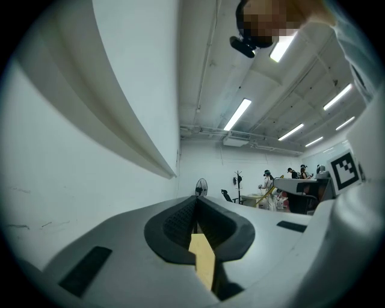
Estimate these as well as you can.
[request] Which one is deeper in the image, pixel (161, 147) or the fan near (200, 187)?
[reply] fan near (200, 187)
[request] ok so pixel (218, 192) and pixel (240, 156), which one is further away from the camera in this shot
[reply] pixel (240, 156)
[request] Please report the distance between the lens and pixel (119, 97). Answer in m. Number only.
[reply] 0.26
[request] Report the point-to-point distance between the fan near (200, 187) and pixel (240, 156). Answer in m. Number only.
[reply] 2.42
